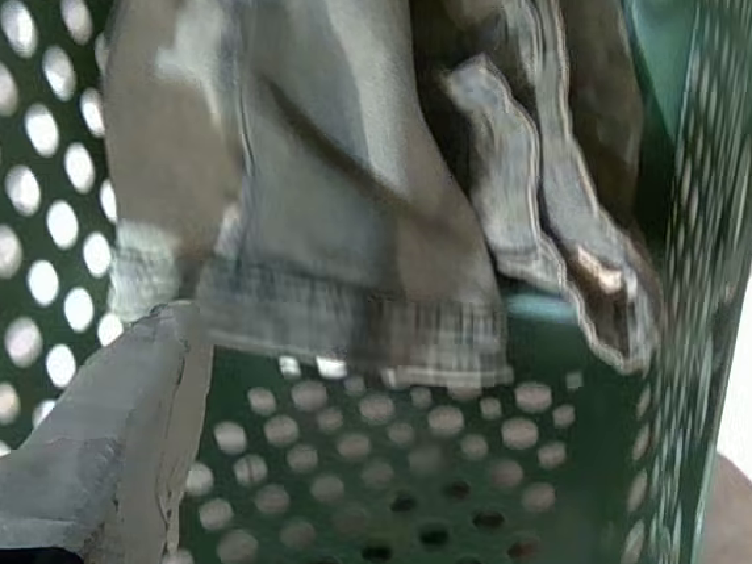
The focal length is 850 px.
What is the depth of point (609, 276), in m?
0.35
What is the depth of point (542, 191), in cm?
33.7
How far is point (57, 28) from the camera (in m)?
0.32
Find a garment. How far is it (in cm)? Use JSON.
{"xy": [303, 218], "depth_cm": 32.5}
